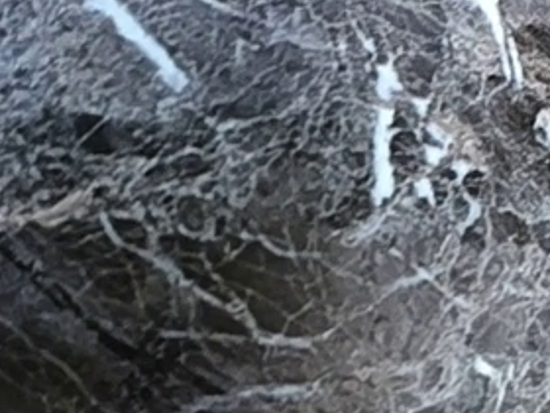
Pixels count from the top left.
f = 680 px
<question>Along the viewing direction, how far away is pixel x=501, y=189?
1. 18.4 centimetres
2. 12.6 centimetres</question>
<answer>1. 18.4 centimetres</answer>
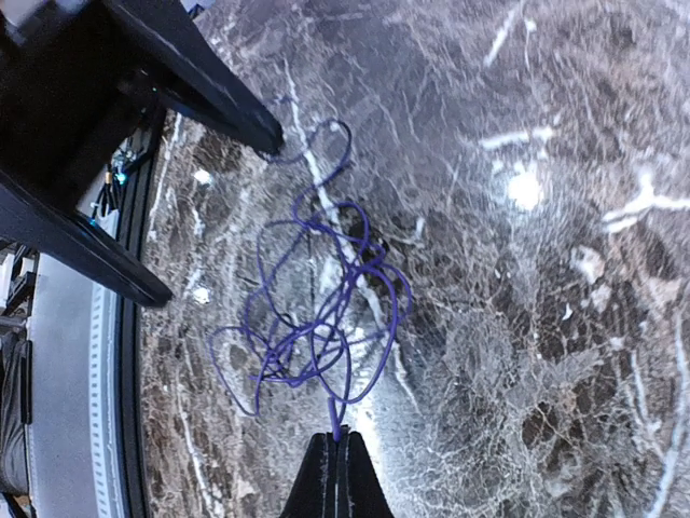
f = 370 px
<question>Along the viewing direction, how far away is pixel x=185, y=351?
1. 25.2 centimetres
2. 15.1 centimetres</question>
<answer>1. 25.2 centimetres</answer>
